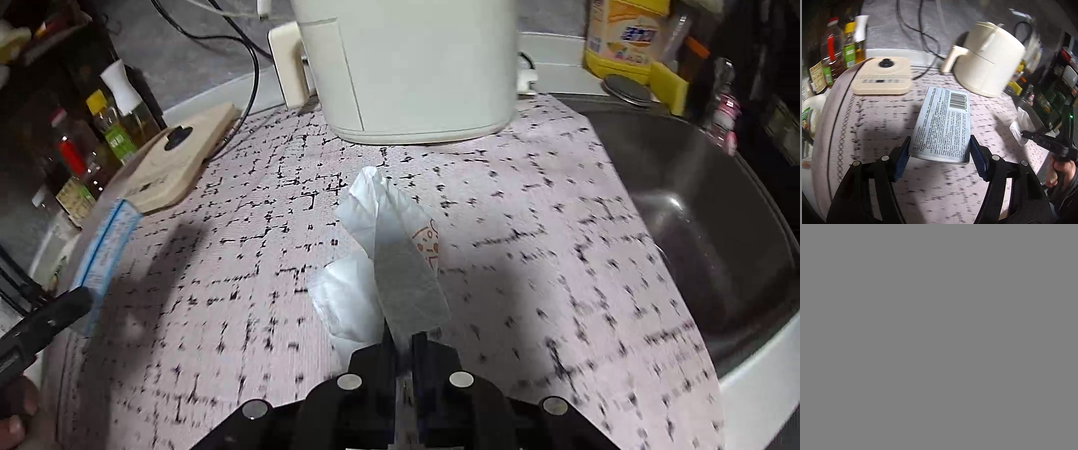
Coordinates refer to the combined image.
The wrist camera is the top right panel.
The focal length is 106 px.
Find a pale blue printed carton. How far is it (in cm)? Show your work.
Position in the image: (943, 126)
Edges: (916, 121), (970, 129)
Span in the image = √((970 − 916)² + (129 − 121)²) = 55 px
Actual span ≈ 6.3 cm
Distance from the camera = focal length × actual span ÷ span in the image = 106 × 6.3 ÷ 55 = 12.1 cm
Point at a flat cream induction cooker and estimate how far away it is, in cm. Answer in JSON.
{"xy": [882, 79], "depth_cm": 24.2}
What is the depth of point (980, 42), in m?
0.26
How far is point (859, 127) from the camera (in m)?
0.16
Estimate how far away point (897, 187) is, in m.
0.12
